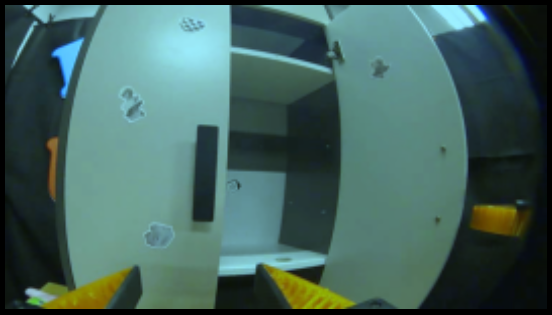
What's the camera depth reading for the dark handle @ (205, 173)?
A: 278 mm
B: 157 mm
B
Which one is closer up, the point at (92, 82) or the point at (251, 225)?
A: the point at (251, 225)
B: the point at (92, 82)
B
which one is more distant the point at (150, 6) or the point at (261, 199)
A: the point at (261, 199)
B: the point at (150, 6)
A
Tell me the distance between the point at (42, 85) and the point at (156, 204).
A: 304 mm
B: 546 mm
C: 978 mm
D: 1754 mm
B
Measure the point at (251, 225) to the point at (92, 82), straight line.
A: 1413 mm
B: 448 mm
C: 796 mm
B
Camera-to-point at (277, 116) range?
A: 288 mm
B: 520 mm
B
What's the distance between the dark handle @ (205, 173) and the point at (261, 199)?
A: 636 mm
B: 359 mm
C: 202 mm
B
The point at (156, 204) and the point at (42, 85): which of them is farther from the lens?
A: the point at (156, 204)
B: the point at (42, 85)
B
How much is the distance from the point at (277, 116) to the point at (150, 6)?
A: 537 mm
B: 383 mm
B
